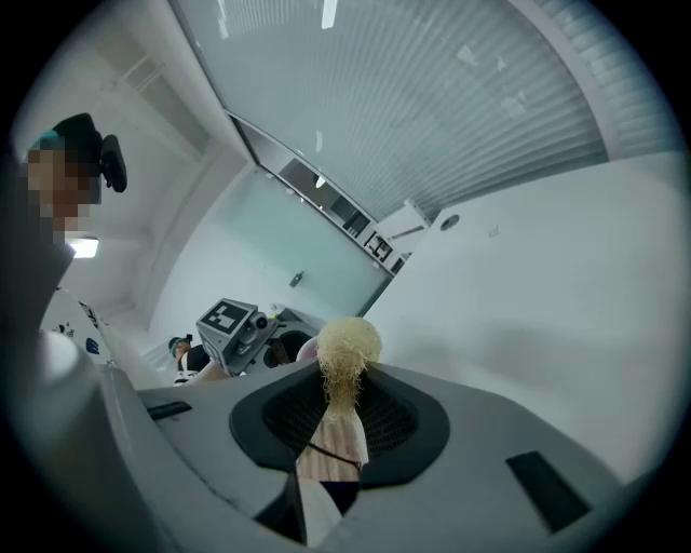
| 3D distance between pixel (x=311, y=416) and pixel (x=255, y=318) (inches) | 6.7 |
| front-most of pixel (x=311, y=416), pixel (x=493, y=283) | pixel (x=311, y=416) |
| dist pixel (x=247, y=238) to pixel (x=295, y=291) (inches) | 33.1 |
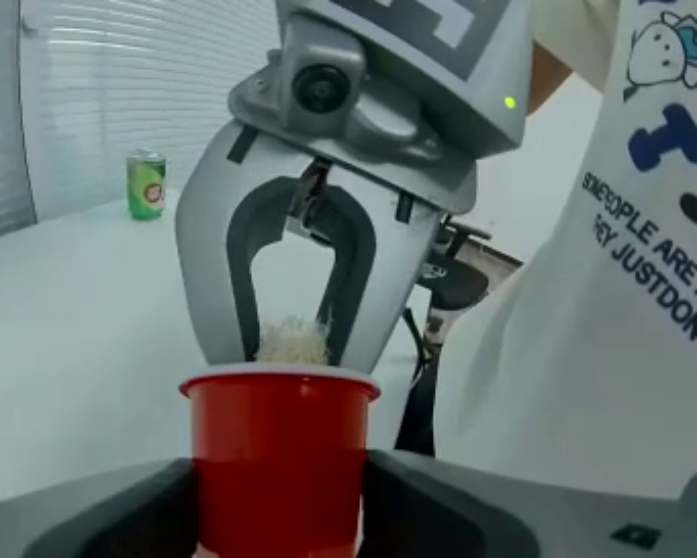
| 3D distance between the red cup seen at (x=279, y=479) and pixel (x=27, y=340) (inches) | 11.4 |
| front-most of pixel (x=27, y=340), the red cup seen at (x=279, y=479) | red cup seen at (x=279, y=479) |
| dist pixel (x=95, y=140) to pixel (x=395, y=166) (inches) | 23.6 |
